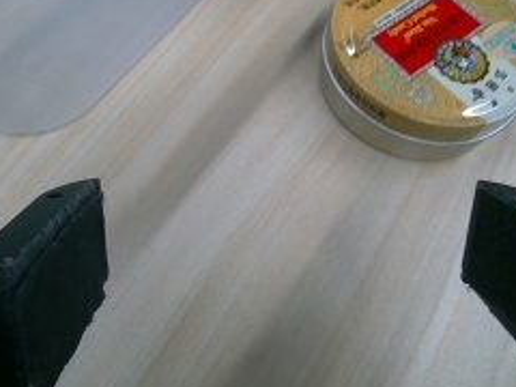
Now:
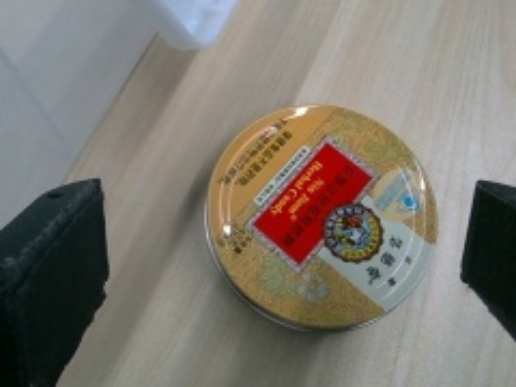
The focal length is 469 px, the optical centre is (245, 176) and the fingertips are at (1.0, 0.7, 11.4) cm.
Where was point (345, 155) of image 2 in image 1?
[458, 4]
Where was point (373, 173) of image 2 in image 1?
[482, 20]
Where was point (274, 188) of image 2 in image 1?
[392, 16]
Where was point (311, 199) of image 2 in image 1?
[425, 30]
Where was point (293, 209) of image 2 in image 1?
[408, 35]
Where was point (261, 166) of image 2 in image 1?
out of view
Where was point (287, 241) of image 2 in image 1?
[400, 56]
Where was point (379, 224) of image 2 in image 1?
[486, 59]
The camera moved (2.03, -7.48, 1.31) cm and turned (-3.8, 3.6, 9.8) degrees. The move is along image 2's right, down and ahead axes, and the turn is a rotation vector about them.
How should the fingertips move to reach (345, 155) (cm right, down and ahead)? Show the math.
In image 1: (458, 4)
Lens distortion: small
Without the rotation = (458, 4) rotated by (3.8, -3.6, -9.8) degrees = (394, -59)
Shift in y = -59 - 155 = -214 px
Pixels from centre = -59 - 176 = -235 px
Depth = (focal length × move down - pixels from centre × move ahead) / shift = (469 × (-7.48) - (-235) × 1.31) / (-214) = (-3508.12 - (-307.85)) / (-214) = -3200.27 / (-214) = 15.0 cm
Right of the camera = (x - centre x) × depth / focal length = (345 - 245) × 15.0 / 469 = 3.2 cm
Down from the camera = (y - centre y) × depth / focal length = (155 - 176) × 15.0 / 469 = -0.7 cm
Offset = (right, down, depth) - fingertips = (3.2, -0.7, 15.0) - (1.0, 0.7, 11.4) = (2.2, -1.4, 3.6) cm
Between the fingers? no
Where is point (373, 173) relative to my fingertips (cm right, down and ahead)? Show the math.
In image 1: (482, 20)
Lens distortion: small
Without the rotation = (482, 20) rotated by (3.8, -3.6, -9.8) degrees = (420, -46)
Shift in y = -46 - 173 = -219 px
Pixels from centre = -46 - 176 = -222 px
Depth = (focal length × move down - pixels from centre × move ahead) / shift = (469 × (-7.48) - (-222) × 1.31) / (-219) = (-3508.12 - (-290.82)) / (-219) = -3217.3 / (-219) = 14.7 cm
Right of the camera = (x - centre x) × depth / focal length = (373 - 245) × 14.7 / 469 = 4.0 cm
Down from the camera = (y - centre y) × depth / focal length = (173 - 176) × 14.7 / 469 = -0.1 cm
Offset = (right, down, depth) - fingertips = (4.0, -0.1, 14.7) - (1.0, 0.7, 11.4) = (3.0, -0.8, 3.3) cm
Between the fingers? no
